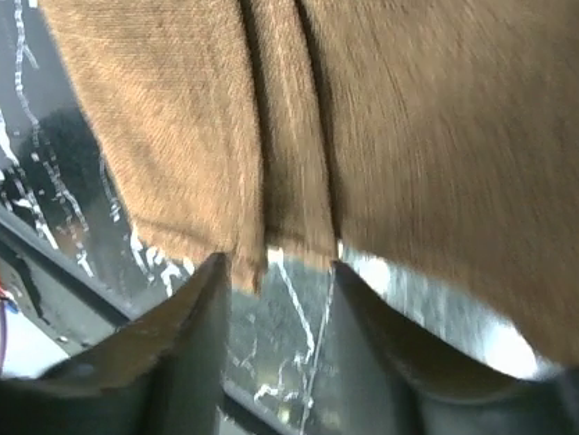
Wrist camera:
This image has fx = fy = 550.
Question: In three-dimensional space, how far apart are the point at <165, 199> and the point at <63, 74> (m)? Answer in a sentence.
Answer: The distance separating the point at <165, 199> and the point at <63, 74> is roughly 0.082 m.

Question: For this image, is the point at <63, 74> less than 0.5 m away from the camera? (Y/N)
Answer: Y.

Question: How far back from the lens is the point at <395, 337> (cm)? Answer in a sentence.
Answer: The camera sees the point at <395, 337> at a depth of 9.1 cm.

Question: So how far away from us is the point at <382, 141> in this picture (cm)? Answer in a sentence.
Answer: The point at <382, 141> appears at a camera distance of 12.5 cm.

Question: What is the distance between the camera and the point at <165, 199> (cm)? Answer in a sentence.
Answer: From the lens, the point at <165, 199> is about 17.5 cm away.

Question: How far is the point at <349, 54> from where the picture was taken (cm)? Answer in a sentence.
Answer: Relative to the camera, the point at <349, 54> sits at a depth of 11.7 cm.

